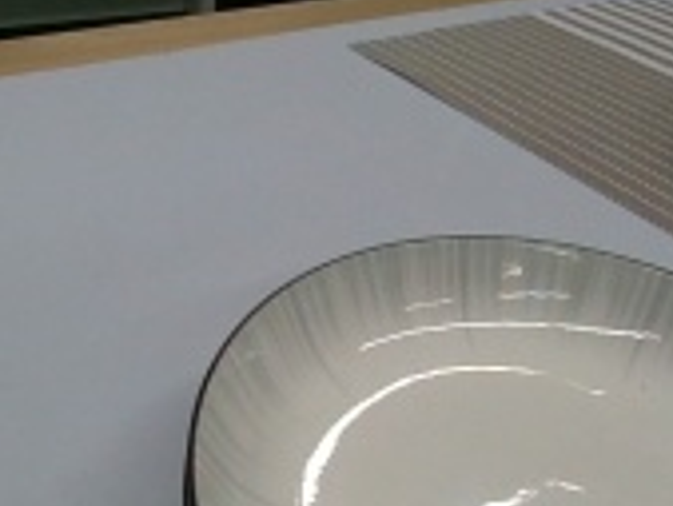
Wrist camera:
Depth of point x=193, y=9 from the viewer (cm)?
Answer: ~185.2cm
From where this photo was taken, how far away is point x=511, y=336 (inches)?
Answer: ~10.2in
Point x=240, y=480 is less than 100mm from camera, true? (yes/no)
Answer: No
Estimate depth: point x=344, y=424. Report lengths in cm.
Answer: ~22.4cm
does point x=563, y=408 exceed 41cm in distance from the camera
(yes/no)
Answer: No
